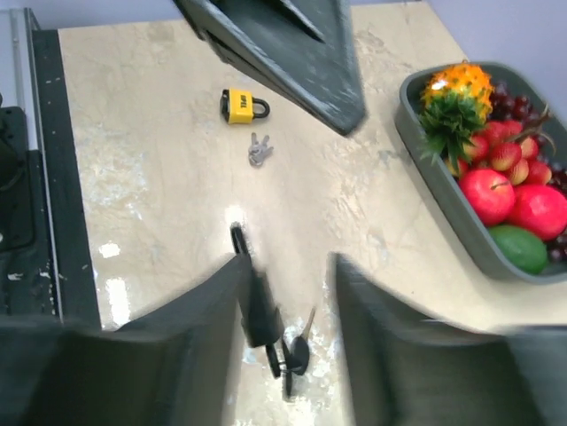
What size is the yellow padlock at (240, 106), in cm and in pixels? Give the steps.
Real span ≈ 7.0 cm
Edges: (221, 106), (268, 106)
Apparent span = 268 − 221 = 47 px
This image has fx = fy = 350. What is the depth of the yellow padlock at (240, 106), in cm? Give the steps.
Depth = focal length × real span / apparent span = 350 × 7.0 / 47 = 52.1 cm
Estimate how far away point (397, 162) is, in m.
0.531
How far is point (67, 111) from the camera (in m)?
0.475
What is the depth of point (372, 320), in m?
0.077
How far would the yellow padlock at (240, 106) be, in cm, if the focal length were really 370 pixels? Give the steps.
Depth = focal length × real span / apparent span = 370 × 7.0 / 47 = 55.1 cm
